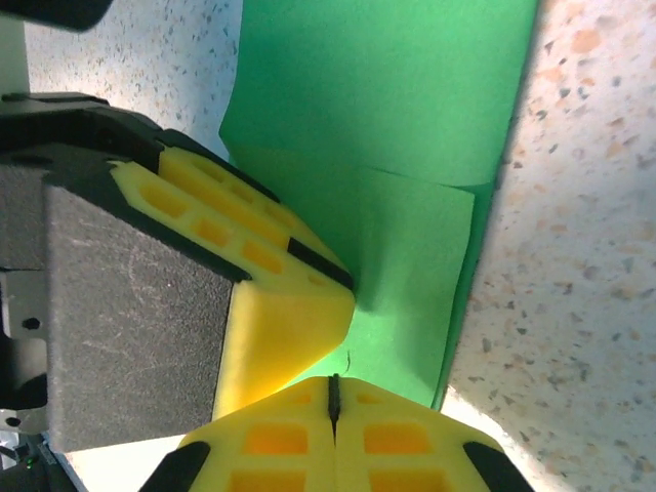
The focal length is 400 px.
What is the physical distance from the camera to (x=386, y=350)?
0.11 m

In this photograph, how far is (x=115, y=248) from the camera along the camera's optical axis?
6.6 cm

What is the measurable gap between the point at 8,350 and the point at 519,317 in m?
0.11

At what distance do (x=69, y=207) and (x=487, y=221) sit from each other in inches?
3.14

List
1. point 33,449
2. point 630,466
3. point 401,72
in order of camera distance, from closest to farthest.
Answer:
1. point 630,466
2. point 401,72
3. point 33,449

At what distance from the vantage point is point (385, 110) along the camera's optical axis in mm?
102

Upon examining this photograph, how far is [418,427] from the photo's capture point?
2.69 inches

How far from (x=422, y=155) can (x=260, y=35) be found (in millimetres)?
72

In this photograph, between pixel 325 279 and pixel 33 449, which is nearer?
pixel 325 279

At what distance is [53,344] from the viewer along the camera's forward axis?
0.239 ft

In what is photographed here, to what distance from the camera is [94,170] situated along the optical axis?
7.3 centimetres

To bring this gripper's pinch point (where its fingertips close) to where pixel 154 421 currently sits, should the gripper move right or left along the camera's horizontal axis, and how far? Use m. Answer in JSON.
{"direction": "left", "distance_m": 0.037}

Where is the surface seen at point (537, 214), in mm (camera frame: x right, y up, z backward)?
(42, 7, -81)

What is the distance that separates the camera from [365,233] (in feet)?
0.36

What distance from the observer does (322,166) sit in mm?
118

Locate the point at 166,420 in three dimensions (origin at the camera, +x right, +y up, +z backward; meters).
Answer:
(-0.033, -0.035, -0.082)

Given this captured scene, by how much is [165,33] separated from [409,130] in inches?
5.14

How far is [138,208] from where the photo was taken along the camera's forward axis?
71 millimetres

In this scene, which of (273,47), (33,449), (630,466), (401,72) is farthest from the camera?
(33,449)

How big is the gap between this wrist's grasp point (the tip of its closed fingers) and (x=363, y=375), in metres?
0.02

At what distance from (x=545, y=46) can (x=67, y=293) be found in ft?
0.33

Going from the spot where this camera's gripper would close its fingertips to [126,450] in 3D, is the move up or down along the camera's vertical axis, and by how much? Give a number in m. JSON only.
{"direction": "down", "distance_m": 0.094}

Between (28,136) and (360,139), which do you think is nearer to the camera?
(28,136)

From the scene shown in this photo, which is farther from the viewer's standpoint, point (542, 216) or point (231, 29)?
point (231, 29)

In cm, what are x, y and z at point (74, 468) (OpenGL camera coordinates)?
(-23.0, -19.7, -35.8)

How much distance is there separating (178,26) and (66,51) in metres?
0.14

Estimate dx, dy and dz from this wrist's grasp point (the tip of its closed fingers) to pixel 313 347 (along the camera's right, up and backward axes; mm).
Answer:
(-5, 12, -1)
